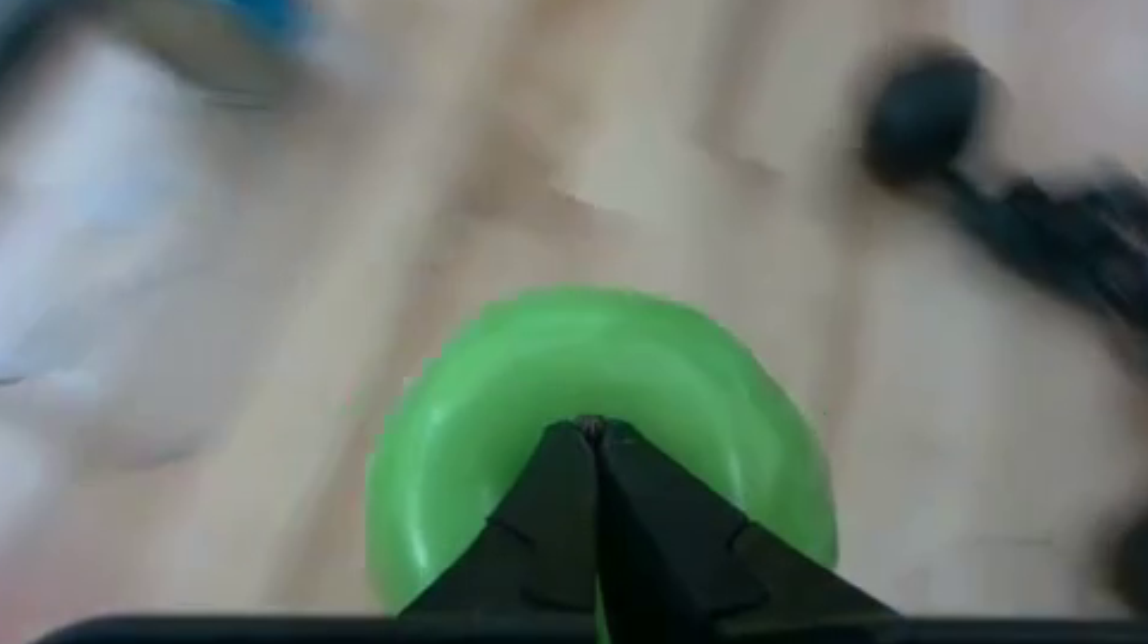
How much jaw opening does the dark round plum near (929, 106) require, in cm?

4.1 centimeters

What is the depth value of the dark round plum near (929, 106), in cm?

30.1 centimeters

